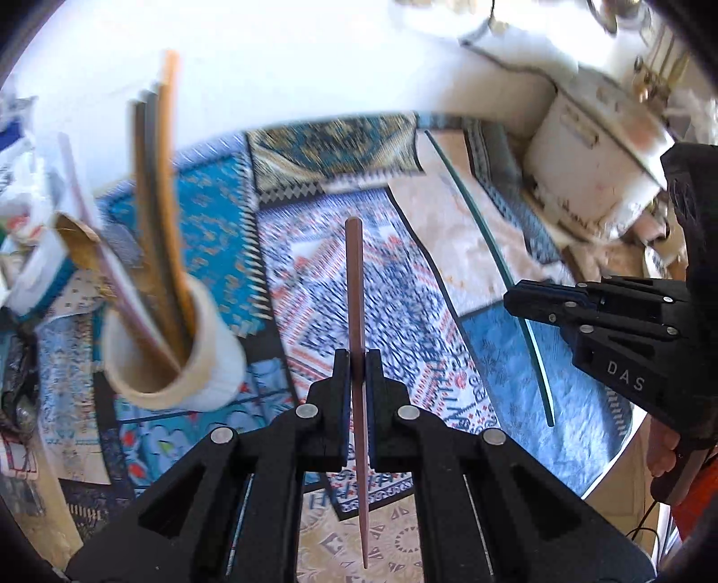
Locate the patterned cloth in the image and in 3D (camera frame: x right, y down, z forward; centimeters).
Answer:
(395, 291), at (3.5, 0.3, 27.4)

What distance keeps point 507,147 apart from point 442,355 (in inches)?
14.52

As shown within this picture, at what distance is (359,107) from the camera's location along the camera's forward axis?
1.037 feet

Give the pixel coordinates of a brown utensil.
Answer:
[356,287]

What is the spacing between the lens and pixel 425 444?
0.209 ft

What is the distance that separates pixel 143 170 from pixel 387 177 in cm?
30.3

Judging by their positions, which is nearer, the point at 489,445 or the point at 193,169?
the point at 489,445

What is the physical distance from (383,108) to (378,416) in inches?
15.13

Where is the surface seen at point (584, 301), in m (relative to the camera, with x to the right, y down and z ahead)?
(0.130, 0.007, 0.121)

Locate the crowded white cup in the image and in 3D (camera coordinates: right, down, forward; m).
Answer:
(197, 354), at (-0.090, 0.037, 0.132)

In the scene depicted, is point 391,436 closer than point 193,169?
Yes

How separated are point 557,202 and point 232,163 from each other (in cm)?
49.3

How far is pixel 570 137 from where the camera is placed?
27.6 centimetres

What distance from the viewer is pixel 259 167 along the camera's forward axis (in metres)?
0.33

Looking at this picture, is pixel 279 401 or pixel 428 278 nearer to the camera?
pixel 279 401

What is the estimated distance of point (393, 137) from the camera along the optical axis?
360 millimetres

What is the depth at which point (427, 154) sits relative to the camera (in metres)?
0.39

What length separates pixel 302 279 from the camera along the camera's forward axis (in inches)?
10.50

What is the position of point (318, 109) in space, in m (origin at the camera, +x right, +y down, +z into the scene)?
(-0.054, -0.234, 0.302)

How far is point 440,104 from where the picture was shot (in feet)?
1.11
